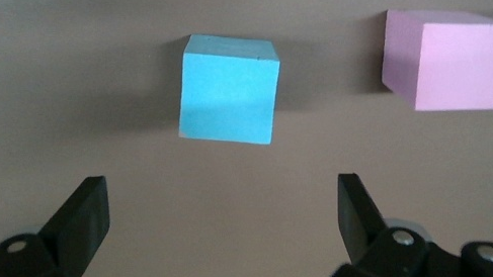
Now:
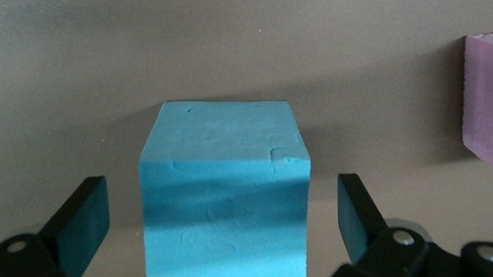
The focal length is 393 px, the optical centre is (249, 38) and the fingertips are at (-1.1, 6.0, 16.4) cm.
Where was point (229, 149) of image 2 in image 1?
[234, 53]
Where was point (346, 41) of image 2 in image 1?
[310, 7]
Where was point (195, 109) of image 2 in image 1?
[212, 38]
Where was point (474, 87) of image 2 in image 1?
[389, 42]
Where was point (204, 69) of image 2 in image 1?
[218, 19]
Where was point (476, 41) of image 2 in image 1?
[393, 13]
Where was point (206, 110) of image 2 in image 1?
[219, 39]
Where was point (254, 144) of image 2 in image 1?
[248, 53]
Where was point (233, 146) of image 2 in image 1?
[236, 53]
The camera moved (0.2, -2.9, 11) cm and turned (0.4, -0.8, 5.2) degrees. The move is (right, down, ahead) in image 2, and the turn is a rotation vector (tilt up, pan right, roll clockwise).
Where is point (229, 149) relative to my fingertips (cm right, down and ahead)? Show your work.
In image 1: (234, 53)
Lens distortion: small
Corrected for the turn = (234, 53) rotated by (-0.4, 0.8, -5.2) degrees = (241, 57)
Parallax in y = 57 - 149 = -92 px
Pixels from centre = 57 - 38 = 19 px
Depth = (focal length · move down - pixels from centre · move ahead) / parallax = (393 · (-2.9) - 19 · 11) / (-92) = (-1139.7 - 209) / (-92) = -1348.7 / (-92) = 14.7 cm
Right of the camera = (x - centre x) · depth / focal length = (229 - 249) · 14.7 / 393 = -0.7 cm
Down from the camera = (y - centre y) · depth / focal length = (149 - 38) · 14.7 / 393 = 4.2 cm
Offset = (right, down, depth) - fingertips = (-0.7, 4.2, 14.7) - (-1.1, 6.0, 16.4) = (0.4, -1.8, -1.7) cm
Would closing now pinch that exact spot? no
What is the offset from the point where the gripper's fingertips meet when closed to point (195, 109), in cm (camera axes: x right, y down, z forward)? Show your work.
In image 1: (212, 38)
Lens distortion: small
Corrected for the turn = (212, 38) rotated by (-0.4, 0.8, -5.2) degrees = (218, 44)
Parallax in y = 44 - 109 = -65 px
Pixels from centre = 44 - 38 = 6 px
Depth = (focal length · move down - pixels from centre · move ahead) / parallax = (393 · (-2.9) - 6 · 11) / (-65) = (-1139.7 - 66) / (-65) = -1205.7 / (-65) = 18.5 cm
Right of the camera = (x - centre x) · depth / focal length = (195 - 249) · 18.5 / 393 = -2.5 cm
Down from the camera = (y - centre y) · depth / focal length = (109 - 38) · 18.5 / 393 = 3.3 cm
Offset = (right, down, depth) - fingertips = (-2.5, 3.3, 18.5) - (-1.1, 6.0, 16.4) = (-1.4, -2.7, 2.1) cm
Would closing now pinch that exact spot? no
